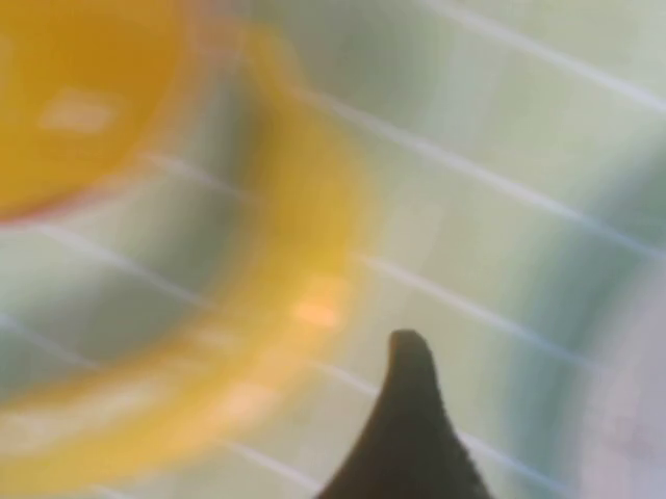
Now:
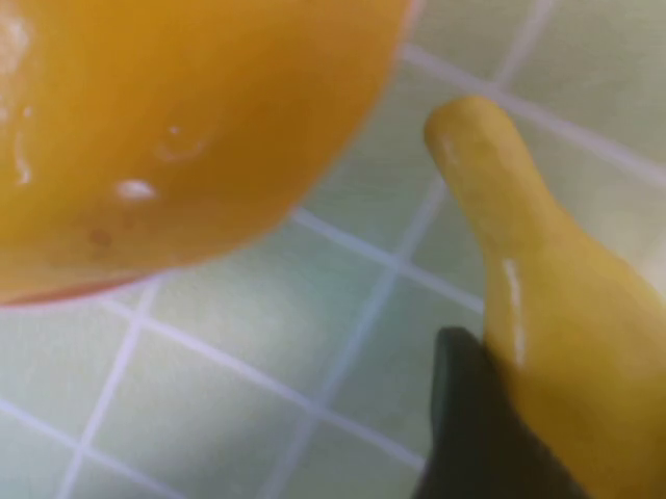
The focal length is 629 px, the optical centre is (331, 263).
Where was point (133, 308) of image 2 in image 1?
[64, 257]
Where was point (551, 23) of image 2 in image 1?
[345, 49]
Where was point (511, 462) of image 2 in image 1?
on the gripper
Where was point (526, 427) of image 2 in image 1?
on the gripper
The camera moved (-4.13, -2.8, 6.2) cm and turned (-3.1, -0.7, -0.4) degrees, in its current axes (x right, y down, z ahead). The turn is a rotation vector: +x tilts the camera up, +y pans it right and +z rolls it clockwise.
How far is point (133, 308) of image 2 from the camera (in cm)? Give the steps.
Match in image 1: (64, 257)
Lens distortion: small
Corrected for the turn = (64, 257) rotated by (3.1, 0.7, 0.4) degrees = (73, 221)
Shift in y = 221 - 308 = -87 px
Pixels from centre = 221 - 263 = -42 px
Depth = (focal length * move down - pixels from centre * move ahead) / shift = (629 * (-2.8) - (-42) * 6.2) / (-87) = (-1761.2 - (-260.4)) / (-87) = -1500.8 / (-87) = 17.3 cm
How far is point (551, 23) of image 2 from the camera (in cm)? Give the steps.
Match in image 1: (345, 49)
Lens distortion: small
Corrected for the turn = (345, 49) rotated by (3.1, 0.7, 0.4) degrees = (355, 10)
Shift in x = 355 - 551 = -196 px
Pixels from centre = 355 - 331 = 24 px
Depth = (focal length * move right - pixels from centre * move ahead) / shift = (629 * (-4.13) - 24 * 6.2) / (-196) = (-2597.77 - 148.8) / (-196) = -2746.57 / (-196) = 14.0 cm
